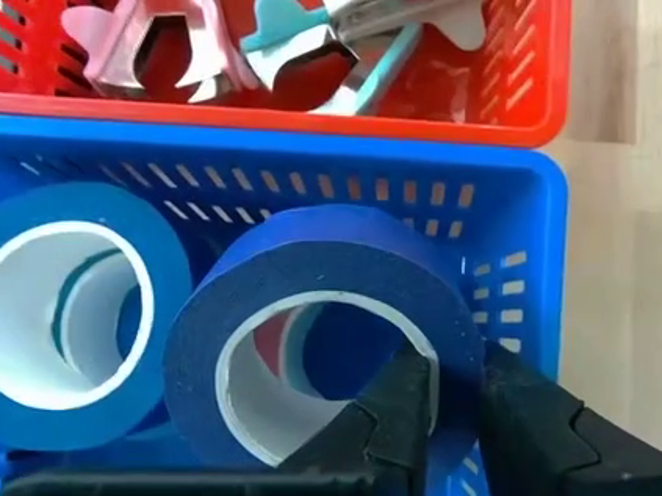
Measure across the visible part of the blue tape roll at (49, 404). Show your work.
Real span ~ 6.1 cm
Edges: (23, 448), (90, 184)
Span in the image = sqrt((90 - 23)**2 + (448 - 184)**2) = 272 px
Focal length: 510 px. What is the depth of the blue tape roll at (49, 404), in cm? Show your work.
Distance = focal length * real span / span in the image = 510 * 6.1 / 272 = 11.4 cm
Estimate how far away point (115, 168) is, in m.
0.122
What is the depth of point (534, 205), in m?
0.114
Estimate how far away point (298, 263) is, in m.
0.086
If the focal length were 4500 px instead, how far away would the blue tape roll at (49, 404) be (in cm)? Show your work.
Distance = focal length * real span / span in the image = 4500 * 6.1 / 272 = 100.9 cm
